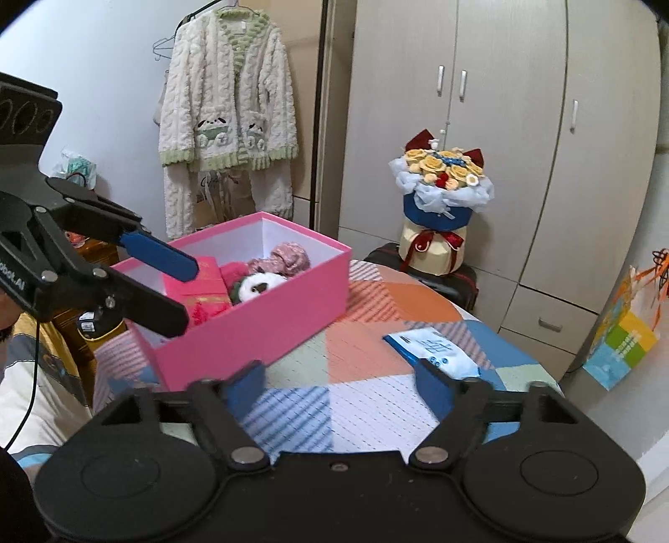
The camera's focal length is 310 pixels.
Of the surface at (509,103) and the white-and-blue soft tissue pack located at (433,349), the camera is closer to the white-and-blue soft tissue pack located at (433,349).
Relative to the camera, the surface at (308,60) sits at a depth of 99.9 centimeters.
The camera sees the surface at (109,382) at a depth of 31.4 centimeters.
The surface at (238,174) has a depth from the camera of 139.4 centimeters.
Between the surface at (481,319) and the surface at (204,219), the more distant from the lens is the surface at (204,219).
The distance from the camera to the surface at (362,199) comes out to 109.4 centimeters.
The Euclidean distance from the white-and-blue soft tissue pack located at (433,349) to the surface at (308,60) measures 121.8 centimeters.
